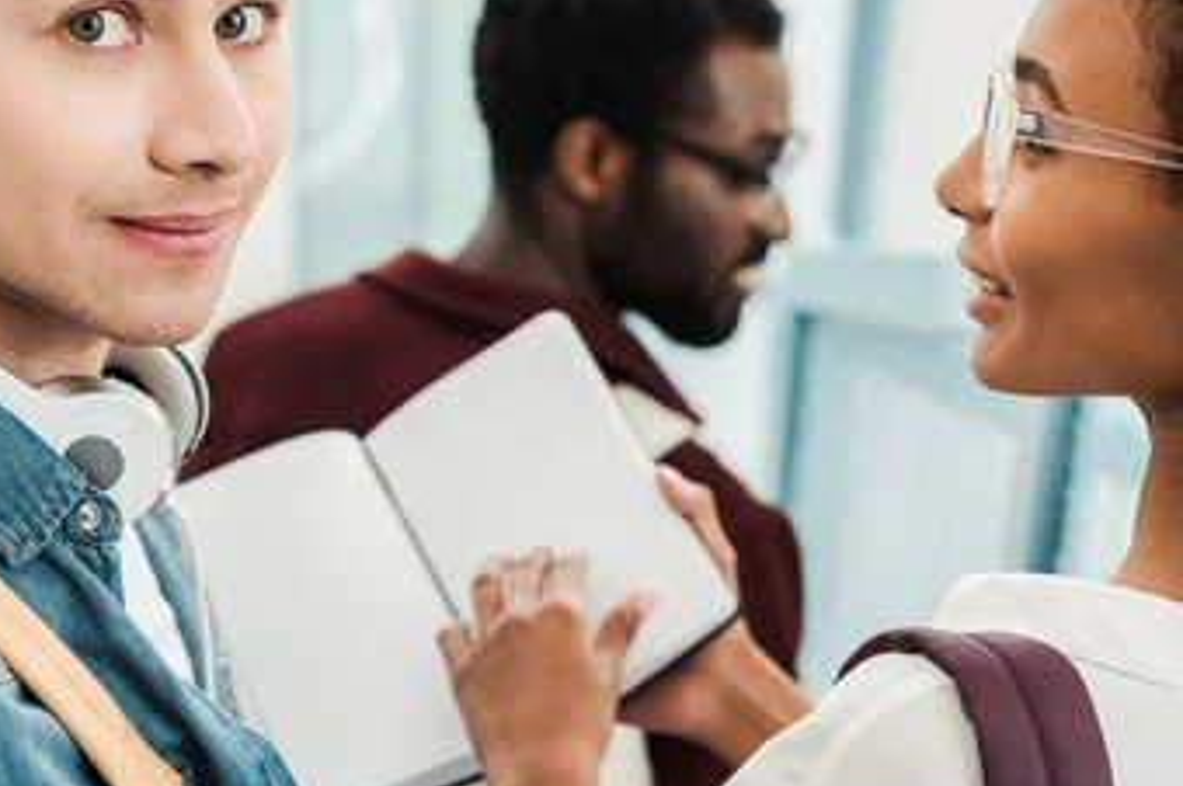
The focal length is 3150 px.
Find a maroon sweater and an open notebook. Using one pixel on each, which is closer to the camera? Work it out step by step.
Maroon sweater: at (419, 349), depth ≈ 186.4 cm
Open notebook: at (415, 558), depth ≈ 160.2 cm
Comparison: 160.2 < 186.4
Closer: open notebook
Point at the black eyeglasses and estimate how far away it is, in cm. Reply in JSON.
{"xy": [746, 172], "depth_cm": 206.7}
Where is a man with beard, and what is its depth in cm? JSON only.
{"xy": [593, 245], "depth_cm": 205.2}
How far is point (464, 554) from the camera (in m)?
1.597
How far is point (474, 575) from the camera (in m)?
1.587
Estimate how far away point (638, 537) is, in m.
1.583
